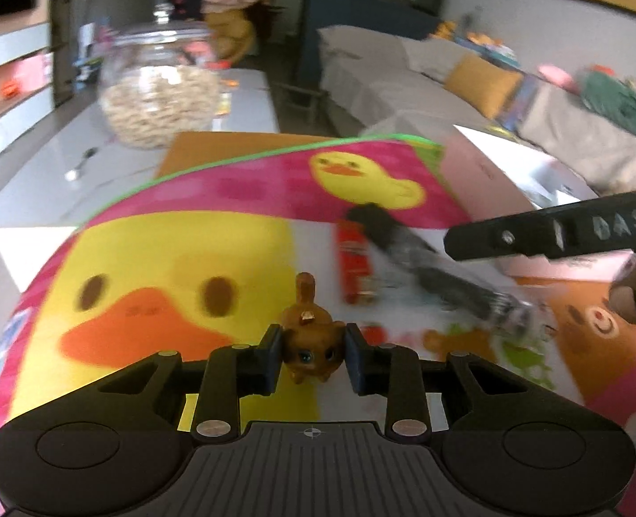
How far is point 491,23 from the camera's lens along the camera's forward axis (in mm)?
1424

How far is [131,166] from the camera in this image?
53.5 cm

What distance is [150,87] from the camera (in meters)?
0.513

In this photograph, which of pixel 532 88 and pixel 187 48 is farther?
pixel 532 88

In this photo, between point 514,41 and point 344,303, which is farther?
point 514,41

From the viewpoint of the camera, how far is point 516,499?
36 mm

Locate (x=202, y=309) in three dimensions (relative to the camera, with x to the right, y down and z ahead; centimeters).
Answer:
(-6.8, 3.0, 18.5)

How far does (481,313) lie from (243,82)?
45.87 inches

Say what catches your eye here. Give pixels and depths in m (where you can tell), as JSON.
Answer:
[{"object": "duck-print play mat", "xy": [177, 287], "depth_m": 0.193}, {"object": "black-capped clear tube", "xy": [435, 260]}, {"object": "spoon", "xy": [77, 169], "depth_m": 0.506}, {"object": "small brown toy animal", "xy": [310, 336], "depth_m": 0.132}, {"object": "red lighter", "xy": [353, 260], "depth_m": 0.244}, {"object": "sofa", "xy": [391, 90], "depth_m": 1.187}]

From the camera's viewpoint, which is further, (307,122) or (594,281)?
(307,122)

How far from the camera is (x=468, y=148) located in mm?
332

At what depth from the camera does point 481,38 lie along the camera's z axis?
4.610 feet

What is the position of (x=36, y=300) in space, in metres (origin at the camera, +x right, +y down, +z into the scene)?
(-0.209, 0.033, 0.180)

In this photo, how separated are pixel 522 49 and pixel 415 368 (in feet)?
6.385

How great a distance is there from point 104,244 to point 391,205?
0.260 metres

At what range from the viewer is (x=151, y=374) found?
8.0cm

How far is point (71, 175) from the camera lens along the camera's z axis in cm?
47.2

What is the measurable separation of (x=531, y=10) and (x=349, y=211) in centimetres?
188.1
